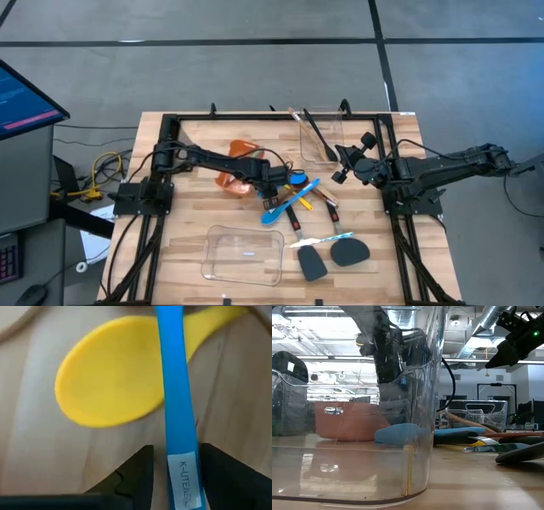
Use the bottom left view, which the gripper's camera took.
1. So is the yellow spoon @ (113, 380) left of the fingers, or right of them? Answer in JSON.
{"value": "left"}
